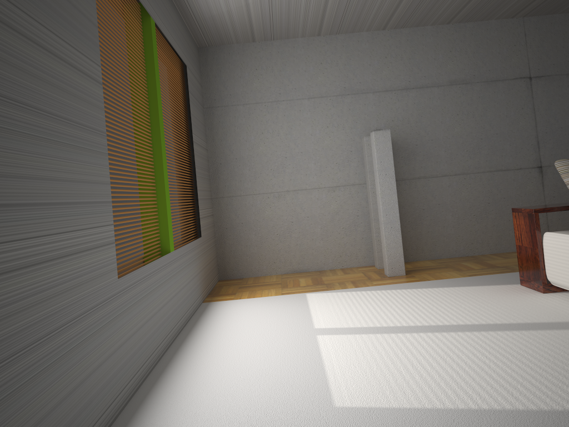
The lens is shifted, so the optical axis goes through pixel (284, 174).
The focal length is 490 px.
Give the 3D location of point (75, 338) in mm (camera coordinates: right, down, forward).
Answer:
(-885, 698, 2084)

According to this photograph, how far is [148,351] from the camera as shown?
3.09 m

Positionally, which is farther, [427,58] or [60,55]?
[427,58]

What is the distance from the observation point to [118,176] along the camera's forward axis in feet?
10.0

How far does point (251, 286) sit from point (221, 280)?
797 millimetres

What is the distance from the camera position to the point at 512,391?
7.68ft

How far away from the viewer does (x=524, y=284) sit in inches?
176

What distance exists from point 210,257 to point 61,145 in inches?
157

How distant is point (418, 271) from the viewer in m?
5.79

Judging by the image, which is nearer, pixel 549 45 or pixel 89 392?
pixel 89 392

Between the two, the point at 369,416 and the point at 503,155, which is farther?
the point at 503,155

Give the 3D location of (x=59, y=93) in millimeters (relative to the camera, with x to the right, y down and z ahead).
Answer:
(-986, -355, 2155)

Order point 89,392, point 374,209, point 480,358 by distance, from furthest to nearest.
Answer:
point 374,209 > point 480,358 > point 89,392

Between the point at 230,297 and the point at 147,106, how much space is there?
237cm

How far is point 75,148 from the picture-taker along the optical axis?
2.27 m

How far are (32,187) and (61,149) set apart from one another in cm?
32

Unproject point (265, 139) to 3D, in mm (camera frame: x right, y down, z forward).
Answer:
(-250, -461, 6600)

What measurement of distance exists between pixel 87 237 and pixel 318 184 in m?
4.49

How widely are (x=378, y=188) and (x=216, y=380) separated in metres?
3.35

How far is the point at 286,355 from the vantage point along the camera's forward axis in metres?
3.18

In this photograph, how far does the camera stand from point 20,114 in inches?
71.1

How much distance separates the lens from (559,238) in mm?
3902

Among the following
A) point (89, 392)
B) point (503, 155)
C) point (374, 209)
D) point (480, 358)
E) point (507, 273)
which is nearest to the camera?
point (89, 392)
